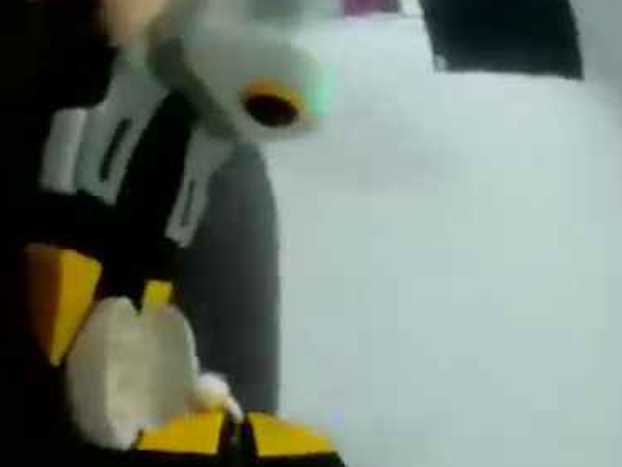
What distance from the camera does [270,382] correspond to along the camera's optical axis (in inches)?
21.91

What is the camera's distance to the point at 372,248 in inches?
32.74

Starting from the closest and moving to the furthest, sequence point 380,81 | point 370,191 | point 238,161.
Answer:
point 238,161, point 370,191, point 380,81

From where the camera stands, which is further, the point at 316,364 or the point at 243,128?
the point at 316,364

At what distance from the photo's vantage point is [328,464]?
7.1 cm

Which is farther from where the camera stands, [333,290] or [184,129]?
[333,290]

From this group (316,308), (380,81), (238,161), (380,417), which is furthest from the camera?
(380,81)

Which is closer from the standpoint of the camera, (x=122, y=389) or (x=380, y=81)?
(x=122, y=389)

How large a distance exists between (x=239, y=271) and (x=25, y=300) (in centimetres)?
34.9

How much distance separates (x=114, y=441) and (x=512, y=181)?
3.404ft

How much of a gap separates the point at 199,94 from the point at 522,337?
781 millimetres

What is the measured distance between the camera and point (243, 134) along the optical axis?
163 mm

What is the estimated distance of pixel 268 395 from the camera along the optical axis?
0.530 m

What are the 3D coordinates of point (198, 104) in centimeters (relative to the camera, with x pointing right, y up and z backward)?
(-4.9, 5.9, -14.7)

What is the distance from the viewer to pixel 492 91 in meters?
1.098

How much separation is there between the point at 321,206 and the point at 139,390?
810mm

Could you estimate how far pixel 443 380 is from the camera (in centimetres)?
63.5

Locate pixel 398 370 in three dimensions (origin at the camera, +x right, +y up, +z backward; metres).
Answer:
(0.186, -0.270, -0.664)

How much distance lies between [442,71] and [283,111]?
562mm

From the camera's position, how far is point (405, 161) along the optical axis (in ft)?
3.162

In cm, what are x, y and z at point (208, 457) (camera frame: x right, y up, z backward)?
(-2.3, -5.6, -7.3)

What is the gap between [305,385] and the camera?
672 mm
